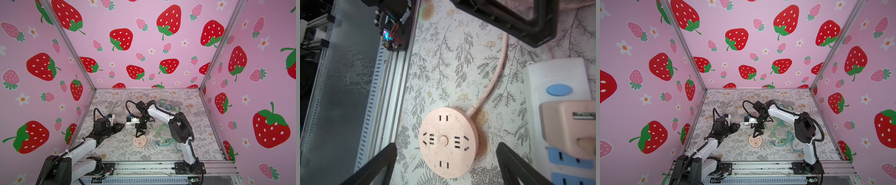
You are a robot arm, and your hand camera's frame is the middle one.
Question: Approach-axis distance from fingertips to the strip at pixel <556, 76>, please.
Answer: 5.1 cm.

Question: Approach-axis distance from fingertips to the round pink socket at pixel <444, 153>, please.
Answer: 4.2 cm.

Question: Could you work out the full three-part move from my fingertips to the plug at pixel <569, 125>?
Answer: 9.7 cm right, then 2.8 cm up, then 0.2 cm back.

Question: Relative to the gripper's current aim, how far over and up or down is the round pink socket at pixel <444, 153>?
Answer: 0.1 cm left, then 7.0 cm down.

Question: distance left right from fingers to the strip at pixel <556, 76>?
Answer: 12.9 cm right.

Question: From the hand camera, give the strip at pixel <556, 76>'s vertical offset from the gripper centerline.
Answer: 4.7 cm up.

